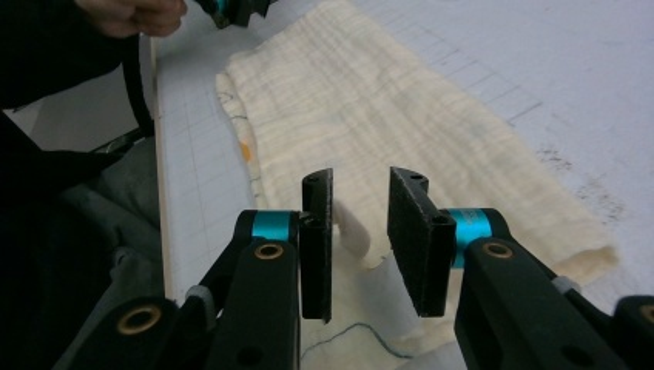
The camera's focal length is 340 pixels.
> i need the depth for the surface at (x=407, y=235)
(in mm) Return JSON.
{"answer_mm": 93}
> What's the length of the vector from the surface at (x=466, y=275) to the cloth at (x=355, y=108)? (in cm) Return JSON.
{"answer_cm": 18.6}
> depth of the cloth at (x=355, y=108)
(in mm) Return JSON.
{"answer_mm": 240}
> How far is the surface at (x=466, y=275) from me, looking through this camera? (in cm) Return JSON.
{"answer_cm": 7.0}
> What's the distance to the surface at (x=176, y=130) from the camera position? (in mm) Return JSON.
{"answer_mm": 297}
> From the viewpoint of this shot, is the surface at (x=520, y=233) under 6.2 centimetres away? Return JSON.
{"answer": false}
